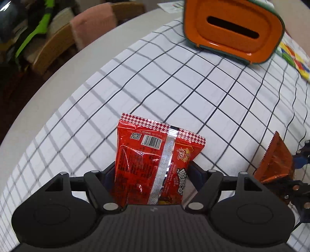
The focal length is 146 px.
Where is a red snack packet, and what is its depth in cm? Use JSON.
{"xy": [151, 164], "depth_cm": 13.1}
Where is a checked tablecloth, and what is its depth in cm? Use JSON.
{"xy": [193, 101], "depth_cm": 21.8}
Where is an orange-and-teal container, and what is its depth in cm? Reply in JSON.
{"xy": [232, 33], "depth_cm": 18.7}
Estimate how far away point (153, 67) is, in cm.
24.4
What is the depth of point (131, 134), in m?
0.144
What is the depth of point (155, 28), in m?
0.295
